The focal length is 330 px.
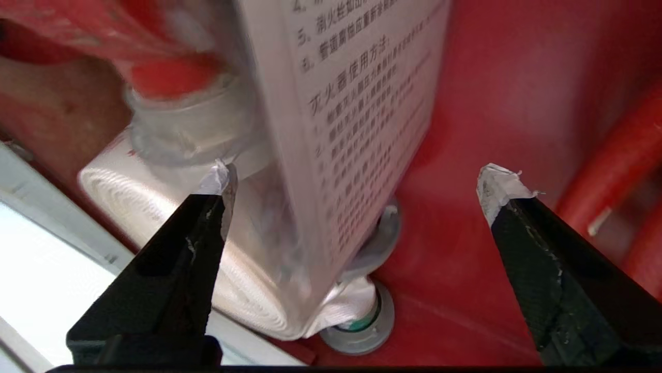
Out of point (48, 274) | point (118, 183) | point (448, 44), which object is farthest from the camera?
point (48, 274)

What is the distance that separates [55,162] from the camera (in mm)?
274

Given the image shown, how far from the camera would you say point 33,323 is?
0.55 metres

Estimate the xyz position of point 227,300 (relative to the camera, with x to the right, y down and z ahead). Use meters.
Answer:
(-0.121, 0.123, 0.379)

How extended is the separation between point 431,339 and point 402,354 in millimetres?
41

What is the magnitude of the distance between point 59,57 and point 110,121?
0.06 m

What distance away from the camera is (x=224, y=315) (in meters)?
0.42

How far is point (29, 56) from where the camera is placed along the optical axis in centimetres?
24.0

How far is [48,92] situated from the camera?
25.8 cm

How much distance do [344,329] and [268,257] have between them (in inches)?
7.41

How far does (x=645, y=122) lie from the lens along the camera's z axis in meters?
0.12

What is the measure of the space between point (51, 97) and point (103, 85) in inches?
1.61

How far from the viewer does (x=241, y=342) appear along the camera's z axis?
0.40 m

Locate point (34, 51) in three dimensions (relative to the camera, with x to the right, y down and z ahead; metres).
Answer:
(-0.215, -0.100, 0.239)

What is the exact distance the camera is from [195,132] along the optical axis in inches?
6.37

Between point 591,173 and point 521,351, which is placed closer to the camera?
point 591,173

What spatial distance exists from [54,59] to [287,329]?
31.1 cm

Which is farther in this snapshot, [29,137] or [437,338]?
[437,338]

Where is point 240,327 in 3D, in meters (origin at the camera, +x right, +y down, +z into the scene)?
(-0.114, 0.166, 0.410)

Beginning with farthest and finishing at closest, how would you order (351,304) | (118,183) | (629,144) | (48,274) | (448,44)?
1. (48,274)
2. (351,304)
3. (118,183)
4. (448,44)
5. (629,144)

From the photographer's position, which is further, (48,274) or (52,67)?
(48,274)

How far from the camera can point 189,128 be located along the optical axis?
16.0 centimetres

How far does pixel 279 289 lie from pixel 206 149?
0.17m
